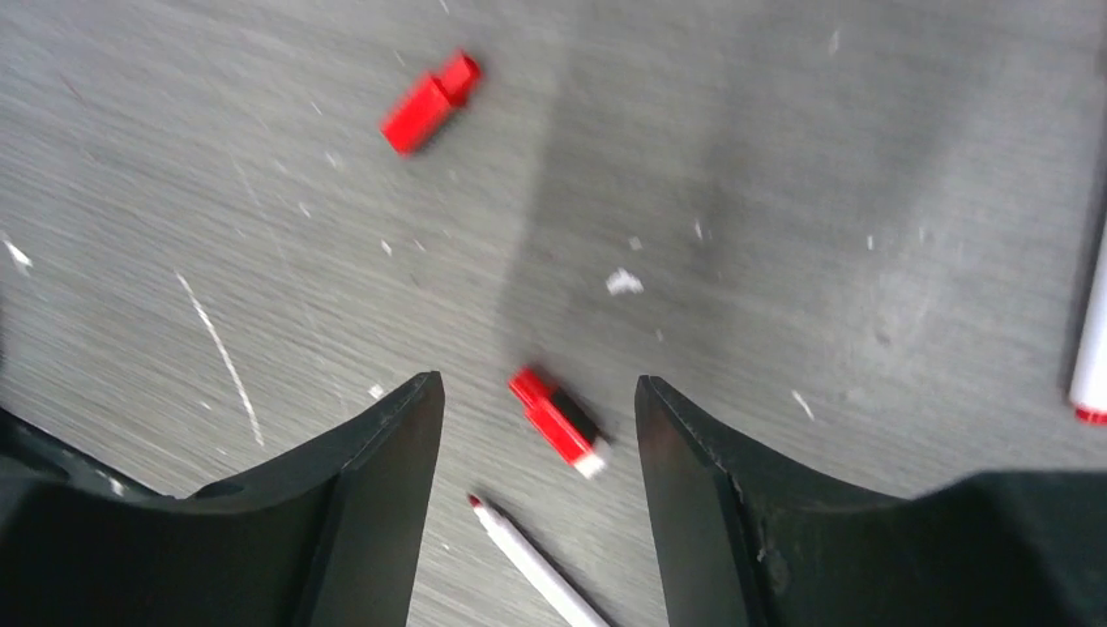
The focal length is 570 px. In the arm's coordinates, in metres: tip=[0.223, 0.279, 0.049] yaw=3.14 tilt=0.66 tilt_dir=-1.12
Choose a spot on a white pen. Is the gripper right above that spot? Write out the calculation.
White pen: at (535, 568)
Spot straight below the gripper: (575, 343)
Error right in the picture ≈ -0.014 m
Error up in the picture ≈ -0.090 m
Picture right, in the arm's axes = (cos(yaw), sin(yaw)) = (cos(3.14), sin(3.14)) = (-1.000, 0.002)
Picture up, in the arm's axes = (-sin(yaw), cos(yaw)) = (-0.002, -1.000)
Move = error right × picture right + error up × picture up = -0.014 × (-1.000, 0.002) + (-0.090) × (-0.002, -1.000) = (0.014, 0.090) m
New position = tip + move = (0.223, 0.279) + (0.014, 0.090) = (0.237, 0.369) m
Distance to move = √(0.014² + 0.090²) = 0.091 m
Lined up (within 0.02 m)? 0.091 ≥ 0.02, so no
